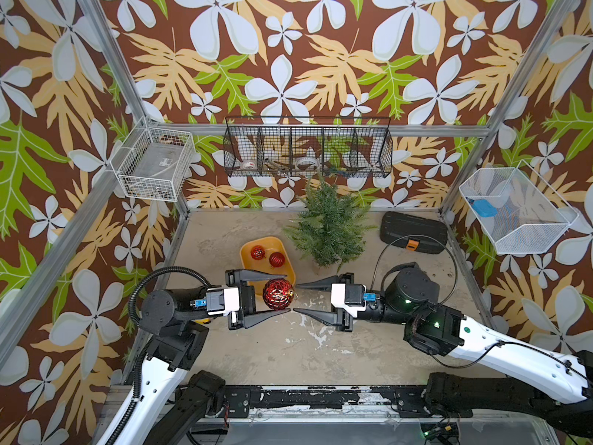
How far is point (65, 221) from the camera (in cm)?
62.7
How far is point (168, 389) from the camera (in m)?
0.451
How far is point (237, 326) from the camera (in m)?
0.460
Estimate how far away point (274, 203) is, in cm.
123.4
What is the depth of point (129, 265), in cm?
87.5
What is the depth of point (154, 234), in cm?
102.3
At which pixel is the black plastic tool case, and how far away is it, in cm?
(395, 227), 110.1 cm
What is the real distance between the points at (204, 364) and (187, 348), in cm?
42.5
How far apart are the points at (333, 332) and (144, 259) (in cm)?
70.8
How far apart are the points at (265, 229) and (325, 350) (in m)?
0.548
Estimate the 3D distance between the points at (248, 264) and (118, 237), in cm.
43.4
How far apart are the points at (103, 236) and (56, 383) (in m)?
0.362
